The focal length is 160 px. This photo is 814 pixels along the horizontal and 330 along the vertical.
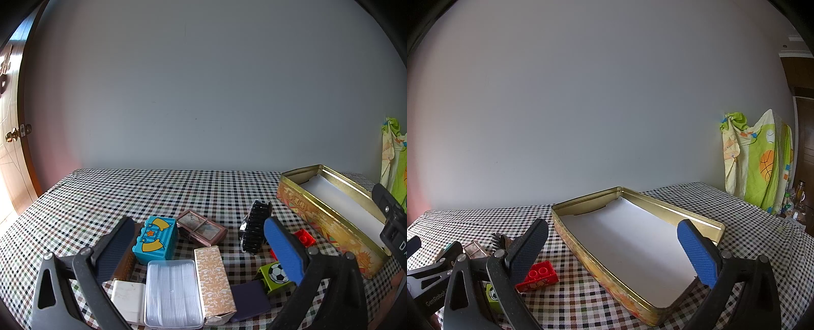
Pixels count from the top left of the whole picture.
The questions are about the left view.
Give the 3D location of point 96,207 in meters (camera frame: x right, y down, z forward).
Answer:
(-0.208, 0.071, 0.261)

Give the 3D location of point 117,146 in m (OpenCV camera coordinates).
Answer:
(-0.256, -0.082, 0.431)

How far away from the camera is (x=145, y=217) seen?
0.247 m

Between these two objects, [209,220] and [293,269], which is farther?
[209,220]

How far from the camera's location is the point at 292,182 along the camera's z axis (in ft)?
0.801

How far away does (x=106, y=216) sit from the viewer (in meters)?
0.241

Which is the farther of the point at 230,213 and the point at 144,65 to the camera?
the point at 144,65

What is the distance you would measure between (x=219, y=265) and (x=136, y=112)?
41.4 centimetres

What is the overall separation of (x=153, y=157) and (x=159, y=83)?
0.211m

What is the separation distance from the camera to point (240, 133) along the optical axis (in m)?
0.390

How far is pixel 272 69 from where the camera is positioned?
0.306 metres

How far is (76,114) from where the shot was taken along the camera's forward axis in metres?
0.393

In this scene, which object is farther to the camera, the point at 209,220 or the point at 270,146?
the point at 270,146

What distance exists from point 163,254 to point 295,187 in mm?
236

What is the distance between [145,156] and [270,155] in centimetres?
36.2

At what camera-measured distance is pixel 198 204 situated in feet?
0.932

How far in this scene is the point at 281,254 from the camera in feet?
0.255
